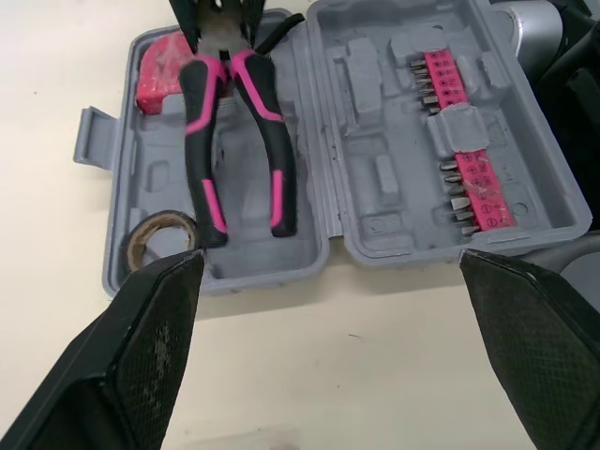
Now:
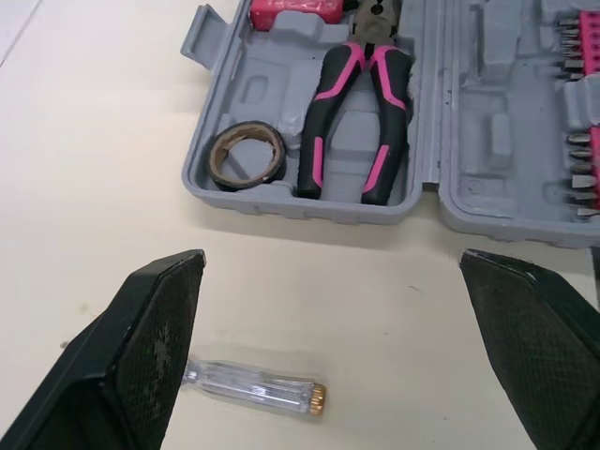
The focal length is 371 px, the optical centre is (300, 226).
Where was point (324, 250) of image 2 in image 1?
[258, 319]
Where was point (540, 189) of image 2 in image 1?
[429, 216]
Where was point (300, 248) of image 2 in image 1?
[235, 323]
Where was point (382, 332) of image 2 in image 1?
[327, 383]
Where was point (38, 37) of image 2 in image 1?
out of view
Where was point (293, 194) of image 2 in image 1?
[217, 273]
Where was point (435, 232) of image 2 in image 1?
[352, 277]
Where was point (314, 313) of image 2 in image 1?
[262, 383]
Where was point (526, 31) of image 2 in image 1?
[387, 75]
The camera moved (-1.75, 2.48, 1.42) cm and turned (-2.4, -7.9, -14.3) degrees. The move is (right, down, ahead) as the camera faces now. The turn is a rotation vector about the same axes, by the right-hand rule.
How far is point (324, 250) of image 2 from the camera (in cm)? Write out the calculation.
Match in image 1: (258, 319)
Lens distortion: small
With the camera's turn undone = (258, 319) rotated by (2.4, 7.9, 14.3) degrees = (290, 295)
Disparity in y = 295 - 250 = 45 px
Pixels from centre = 295 - 226 = 69 px
Depth = (focal length · move down - pixels from centre · move ahead) / disparity = (371 · 2.48 - 69 · 1.42) / 45 = (920.08 - 97.98) / 45 = 822.1 / 45 = 18.3 cm
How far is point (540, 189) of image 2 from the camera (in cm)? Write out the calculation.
Match in image 1: (429, 216)
Lens distortion: small
With the camera's turn undone = (429, 216) rotated by (2.4, 7.9, 14.3) degrees = (489, 240)
Disparity in x = 489 - 540 = -51 px
Pixels from centre = 489 - 300 = 189 px
Depth = (focal length · move right - pixels from centre · move ahead) / disparity = (371 · (-1.75) - 189 · 1.42) / (-51) = (-649.25 - 268.38) / (-51) = -917.63 / (-51) = 18.0 cm
